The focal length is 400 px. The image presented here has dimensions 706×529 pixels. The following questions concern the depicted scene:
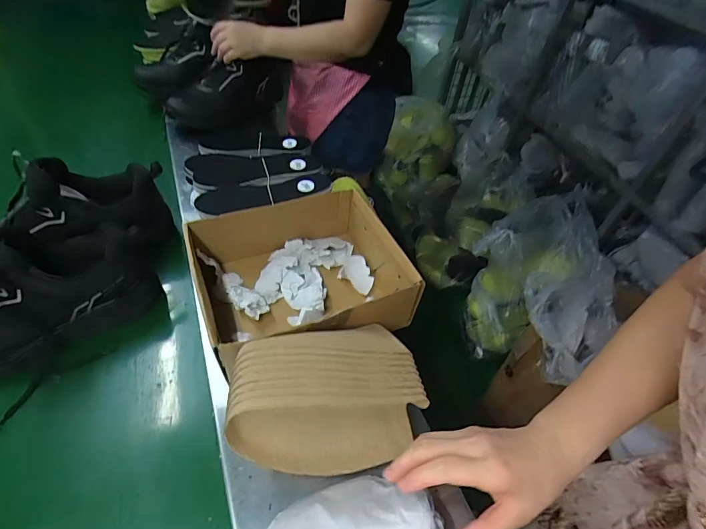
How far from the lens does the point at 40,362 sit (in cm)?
49.6

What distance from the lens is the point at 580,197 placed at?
3.925 feet

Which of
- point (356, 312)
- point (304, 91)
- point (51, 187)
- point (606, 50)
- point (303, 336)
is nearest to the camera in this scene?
point (303, 336)

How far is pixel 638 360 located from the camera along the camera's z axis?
0.364 m

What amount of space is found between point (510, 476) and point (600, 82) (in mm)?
1288

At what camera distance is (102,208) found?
58.5cm

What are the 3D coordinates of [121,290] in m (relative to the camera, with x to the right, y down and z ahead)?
(-0.316, 0.036, 0.544)

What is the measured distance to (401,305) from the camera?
1.710 feet

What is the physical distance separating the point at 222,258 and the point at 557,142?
1.238 m

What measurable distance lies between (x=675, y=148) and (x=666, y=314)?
2.905 feet

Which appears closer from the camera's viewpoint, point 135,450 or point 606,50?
point 135,450

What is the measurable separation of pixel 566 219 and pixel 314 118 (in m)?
0.790

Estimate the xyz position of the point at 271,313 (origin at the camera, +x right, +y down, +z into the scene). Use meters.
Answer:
(-0.116, 0.069, 0.565)

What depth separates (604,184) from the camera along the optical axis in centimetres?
119.5

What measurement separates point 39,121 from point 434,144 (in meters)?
1.559

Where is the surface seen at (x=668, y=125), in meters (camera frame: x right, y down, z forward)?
(0.791, -0.348, 1.000)

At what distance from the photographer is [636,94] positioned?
1.068 metres

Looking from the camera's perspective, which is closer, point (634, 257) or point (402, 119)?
point (634, 257)

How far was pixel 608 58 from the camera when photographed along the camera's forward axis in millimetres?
1173

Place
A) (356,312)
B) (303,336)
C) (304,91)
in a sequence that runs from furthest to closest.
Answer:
(304,91), (356,312), (303,336)

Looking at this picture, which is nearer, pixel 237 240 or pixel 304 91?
pixel 237 240

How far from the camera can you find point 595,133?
1170 millimetres

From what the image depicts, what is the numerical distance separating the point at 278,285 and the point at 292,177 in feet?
0.598
